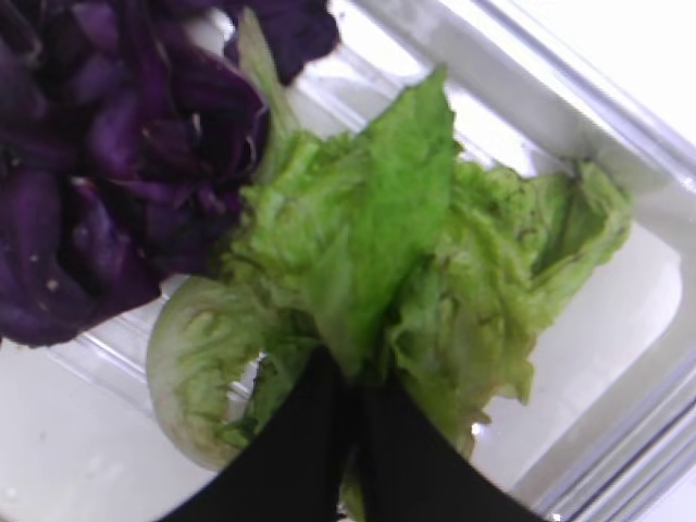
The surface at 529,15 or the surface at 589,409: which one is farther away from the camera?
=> surface at 589,409
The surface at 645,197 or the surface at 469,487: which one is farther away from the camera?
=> surface at 645,197
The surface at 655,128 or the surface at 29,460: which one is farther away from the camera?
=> surface at 29,460
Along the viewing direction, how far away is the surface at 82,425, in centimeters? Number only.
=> 15.3
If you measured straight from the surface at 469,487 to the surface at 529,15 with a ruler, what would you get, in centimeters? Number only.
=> 10.0
